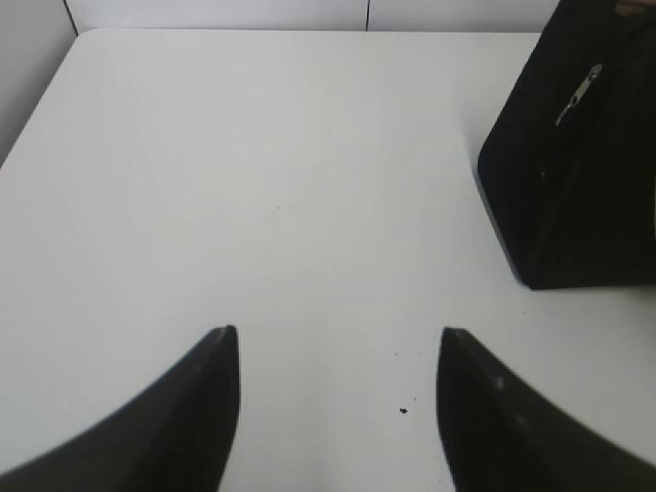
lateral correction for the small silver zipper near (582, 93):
Right.
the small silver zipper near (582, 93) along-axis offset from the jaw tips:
252 millimetres.
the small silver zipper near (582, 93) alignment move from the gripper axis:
Right by 165 millimetres and up by 40 millimetres.
